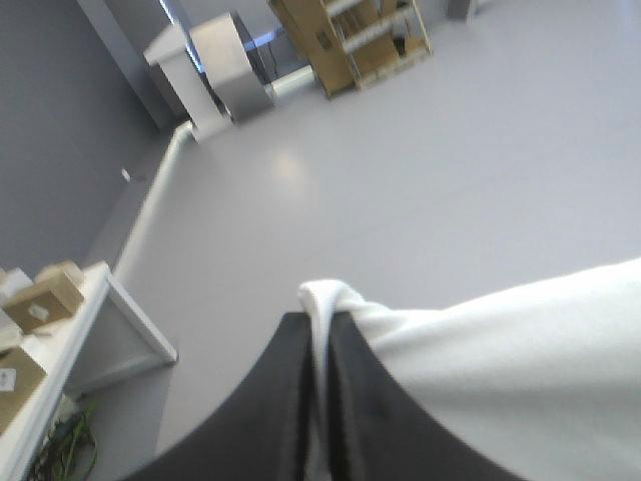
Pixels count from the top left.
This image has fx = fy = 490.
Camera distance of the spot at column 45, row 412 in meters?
1.48 m
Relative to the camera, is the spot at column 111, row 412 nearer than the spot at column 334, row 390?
no
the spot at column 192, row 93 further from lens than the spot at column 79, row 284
yes
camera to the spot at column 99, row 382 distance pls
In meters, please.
2.36 m
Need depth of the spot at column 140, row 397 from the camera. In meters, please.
2.28 m
